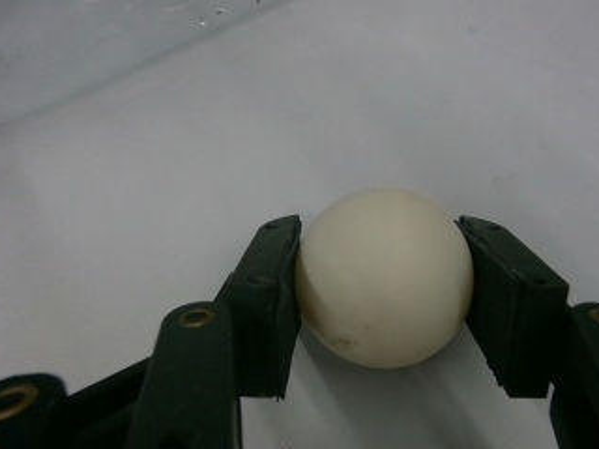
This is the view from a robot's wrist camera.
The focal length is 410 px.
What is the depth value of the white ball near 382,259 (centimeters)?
About 6.4 centimeters
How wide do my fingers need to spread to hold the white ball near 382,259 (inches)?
About 1.3 inches
